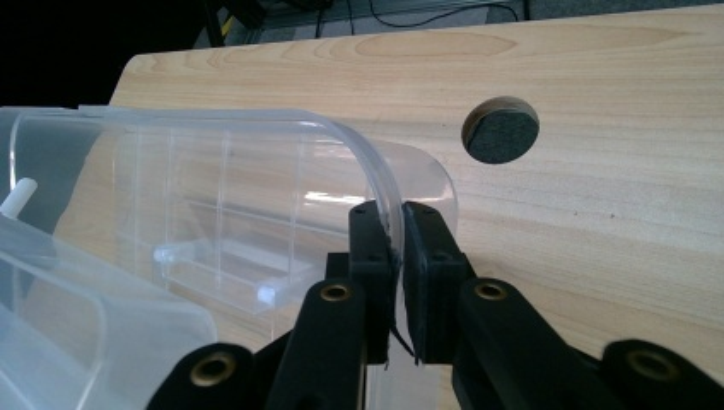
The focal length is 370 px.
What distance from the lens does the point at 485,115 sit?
0.883 ft

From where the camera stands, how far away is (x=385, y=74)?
0.311 metres

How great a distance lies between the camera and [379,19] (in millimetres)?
1236

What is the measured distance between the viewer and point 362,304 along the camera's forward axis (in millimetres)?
67

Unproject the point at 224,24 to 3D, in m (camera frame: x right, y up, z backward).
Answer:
(-0.572, 0.752, -1.542)

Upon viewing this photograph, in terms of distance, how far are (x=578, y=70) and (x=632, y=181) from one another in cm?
8.1

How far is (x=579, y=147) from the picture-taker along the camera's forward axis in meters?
0.225

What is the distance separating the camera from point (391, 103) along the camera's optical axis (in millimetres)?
299

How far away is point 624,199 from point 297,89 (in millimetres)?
277

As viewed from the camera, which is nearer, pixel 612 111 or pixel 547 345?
pixel 547 345

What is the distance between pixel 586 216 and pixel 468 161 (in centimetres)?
7.9

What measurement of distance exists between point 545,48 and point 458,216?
5.11 inches

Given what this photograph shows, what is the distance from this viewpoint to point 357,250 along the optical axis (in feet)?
0.272

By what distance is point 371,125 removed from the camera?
0.991ft

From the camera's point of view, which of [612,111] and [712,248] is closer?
[712,248]

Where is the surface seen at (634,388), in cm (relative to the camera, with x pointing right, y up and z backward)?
(3.8, -2.6, -5.1)
